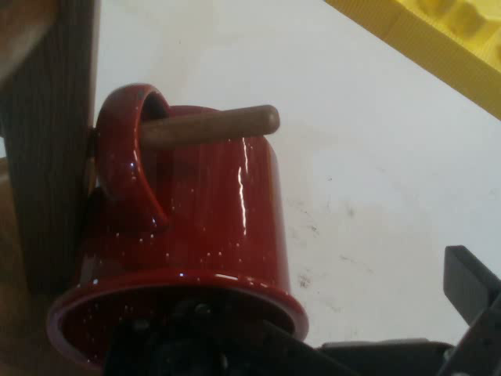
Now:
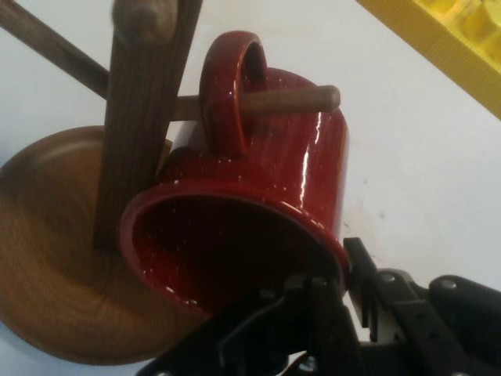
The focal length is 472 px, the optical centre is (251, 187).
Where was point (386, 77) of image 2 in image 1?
[343, 65]
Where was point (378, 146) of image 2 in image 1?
[340, 140]
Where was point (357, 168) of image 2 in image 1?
[320, 165]
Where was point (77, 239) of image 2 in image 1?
[9, 284]
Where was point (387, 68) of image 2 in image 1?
[344, 55]
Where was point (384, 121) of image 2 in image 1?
[345, 111]
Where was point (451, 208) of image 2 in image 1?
[423, 196]
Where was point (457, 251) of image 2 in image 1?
[433, 241]
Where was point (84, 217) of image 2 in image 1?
[15, 258]
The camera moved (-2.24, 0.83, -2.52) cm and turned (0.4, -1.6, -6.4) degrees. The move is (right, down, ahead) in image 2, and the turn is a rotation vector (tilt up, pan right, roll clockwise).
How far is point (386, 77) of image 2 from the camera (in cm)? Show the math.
Match in image 1: (343, 65)
Lens distortion: small
Corrected for the turn = (343, 65) rotated by (-0.4, 1.6, 6.4) degrees = (370, 80)
Disparity in x = 370 − 386 = -16 px
Pixels from centre = 370 − 251 = 119 px
Depth = (focal length × move right − pixels from centre × move ahead) / disparity = (472 × (-2.24) − 119 × (-2.52)) / (-16) = (-1057.28 − (-299.88)) / (-16) = -757.4 / (-16) = 47.3 cm
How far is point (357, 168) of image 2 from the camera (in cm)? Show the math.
Match in image 1: (320, 165)
Lens distortion: small
Corrected for the turn = (320, 165) rotated by (-0.4, 1.6, 6.4) degrees = (335, 177)
Disparity in x = 335 − 357 = -22 px
Pixels from centre = 335 − 251 = 84 px
Depth = (focal length × move right − pixels from centre × move ahead) / disparity = (472 × (-2.24) − 84 × (-2.52)) / (-22) = (-1057.28 − (-211.68)) / (-22) = -845.6 / (-22) = 38.4 cm
